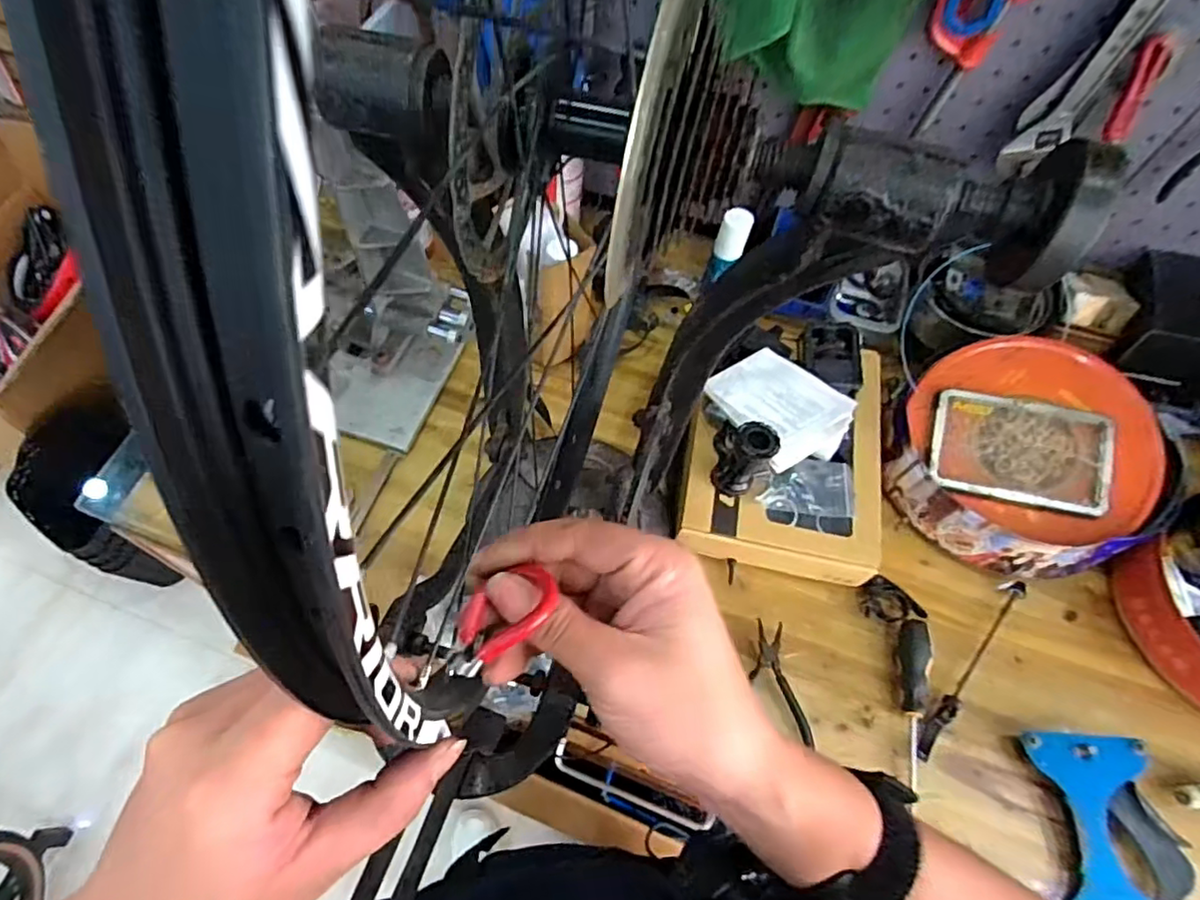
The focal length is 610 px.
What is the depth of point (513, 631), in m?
0.228
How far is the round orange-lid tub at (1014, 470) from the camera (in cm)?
70.6
